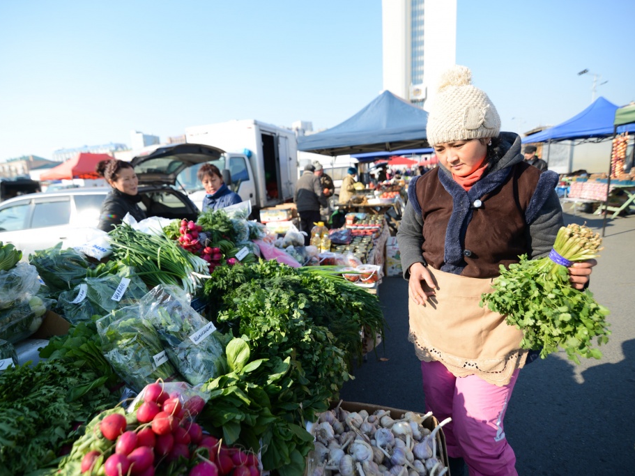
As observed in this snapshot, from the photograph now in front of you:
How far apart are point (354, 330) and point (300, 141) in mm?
6943

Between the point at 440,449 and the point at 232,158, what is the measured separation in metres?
8.46

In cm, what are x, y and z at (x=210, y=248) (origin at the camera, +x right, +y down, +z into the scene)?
(-87, 8, 267)

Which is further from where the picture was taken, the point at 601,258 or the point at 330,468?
the point at 601,258

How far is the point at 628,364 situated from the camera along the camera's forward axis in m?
3.37

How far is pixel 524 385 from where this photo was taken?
3.18 meters

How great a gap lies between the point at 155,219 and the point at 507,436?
3325 millimetres

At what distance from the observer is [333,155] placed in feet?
34.9

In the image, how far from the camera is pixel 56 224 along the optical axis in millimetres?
5309

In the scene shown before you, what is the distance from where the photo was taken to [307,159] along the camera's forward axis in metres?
29.0

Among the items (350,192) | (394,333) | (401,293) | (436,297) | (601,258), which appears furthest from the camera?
(350,192)

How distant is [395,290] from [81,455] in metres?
5.18

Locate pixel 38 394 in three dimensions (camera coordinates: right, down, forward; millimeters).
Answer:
(-900, 503, 1042)

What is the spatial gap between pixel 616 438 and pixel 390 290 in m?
3.37

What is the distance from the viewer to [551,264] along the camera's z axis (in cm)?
143

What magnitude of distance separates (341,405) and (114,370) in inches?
50.6

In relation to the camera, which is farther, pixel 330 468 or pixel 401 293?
pixel 401 293

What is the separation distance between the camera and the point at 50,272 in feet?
6.94

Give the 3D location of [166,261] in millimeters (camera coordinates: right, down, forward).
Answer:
(-1126, 175, 2443)

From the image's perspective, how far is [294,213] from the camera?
24.6 ft

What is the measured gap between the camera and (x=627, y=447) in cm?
242

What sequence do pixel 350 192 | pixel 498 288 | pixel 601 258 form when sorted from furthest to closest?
pixel 350 192, pixel 601 258, pixel 498 288

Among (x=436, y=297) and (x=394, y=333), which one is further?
(x=394, y=333)
